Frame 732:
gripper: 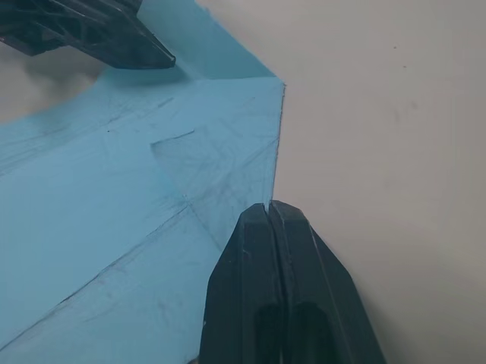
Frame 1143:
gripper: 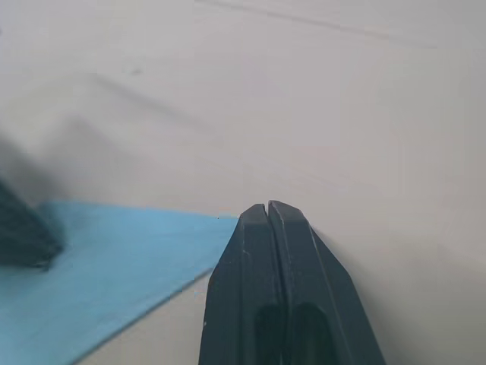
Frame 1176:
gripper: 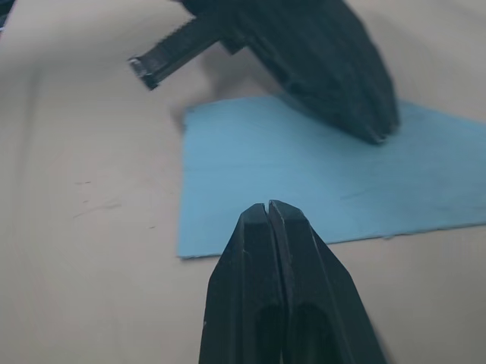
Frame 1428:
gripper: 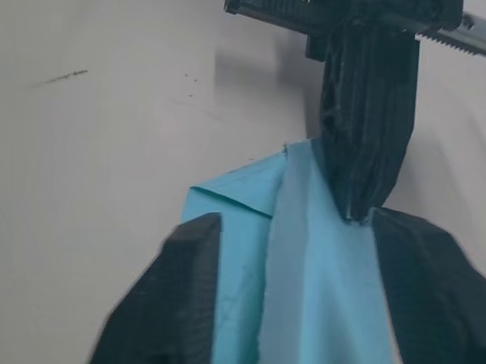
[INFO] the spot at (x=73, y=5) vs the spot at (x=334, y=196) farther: the spot at (x=73, y=5)
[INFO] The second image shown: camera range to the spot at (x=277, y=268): 64 millimetres
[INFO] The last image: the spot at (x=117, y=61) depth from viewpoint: 174 millimetres
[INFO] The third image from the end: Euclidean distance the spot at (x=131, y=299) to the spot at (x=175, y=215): 31 millimetres
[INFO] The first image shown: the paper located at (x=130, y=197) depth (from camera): 109 millimetres
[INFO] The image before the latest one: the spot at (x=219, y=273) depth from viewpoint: 69 millimetres
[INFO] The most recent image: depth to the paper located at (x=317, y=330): 125 millimetres
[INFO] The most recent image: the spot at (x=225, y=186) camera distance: 148 millimetres
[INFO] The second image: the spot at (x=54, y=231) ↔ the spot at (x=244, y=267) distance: 84 millimetres
